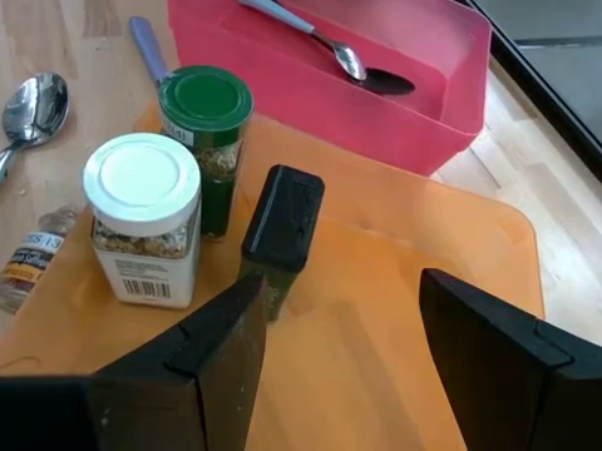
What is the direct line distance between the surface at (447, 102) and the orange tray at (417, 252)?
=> 18.4 cm.
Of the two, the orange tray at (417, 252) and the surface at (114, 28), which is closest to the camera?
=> The orange tray at (417, 252).
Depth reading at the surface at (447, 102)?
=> 40.7 cm.
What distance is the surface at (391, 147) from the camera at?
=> 32.7 cm.
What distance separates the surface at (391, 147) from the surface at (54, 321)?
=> 25.5 cm.
